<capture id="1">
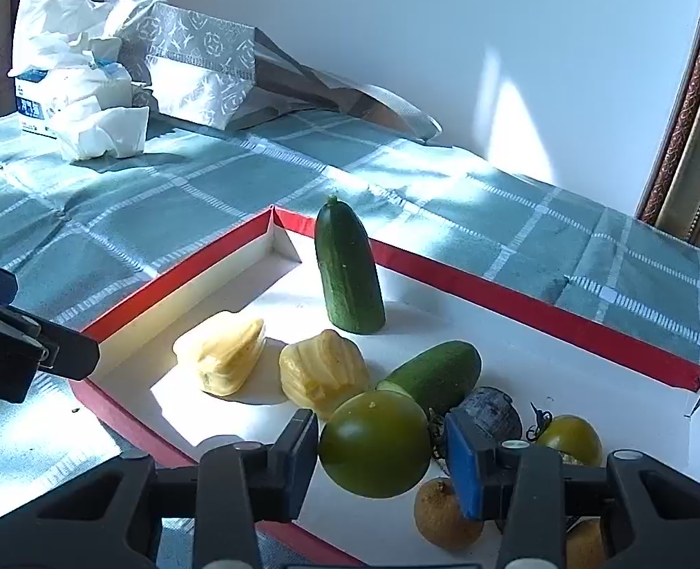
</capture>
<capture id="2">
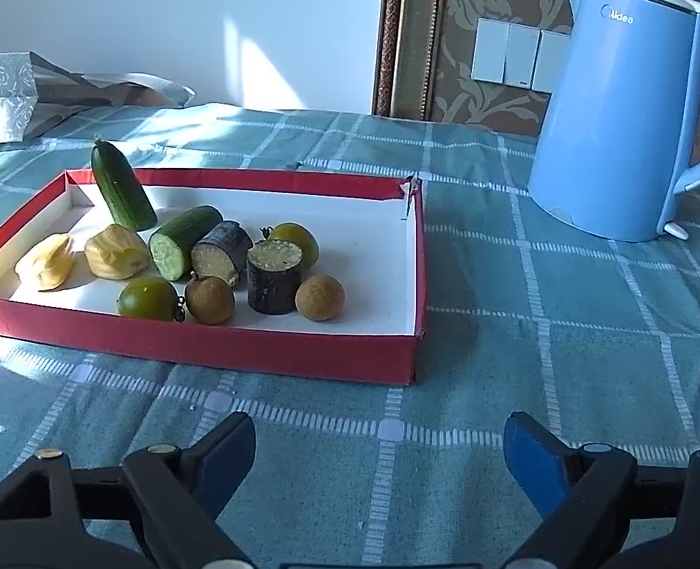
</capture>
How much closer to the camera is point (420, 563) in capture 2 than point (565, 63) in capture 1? 0.398 m
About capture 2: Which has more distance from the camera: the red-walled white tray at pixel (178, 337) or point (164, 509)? the red-walled white tray at pixel (178, 337)
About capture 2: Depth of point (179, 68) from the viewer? roughly 0.802 m
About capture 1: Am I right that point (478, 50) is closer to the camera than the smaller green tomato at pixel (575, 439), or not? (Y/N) N
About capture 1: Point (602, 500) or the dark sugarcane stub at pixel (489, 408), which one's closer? point (602, 500)
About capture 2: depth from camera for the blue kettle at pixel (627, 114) roughly 0.382 m
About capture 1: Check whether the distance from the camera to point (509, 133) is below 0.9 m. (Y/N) Y
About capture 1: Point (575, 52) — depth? roughly 0.575 m
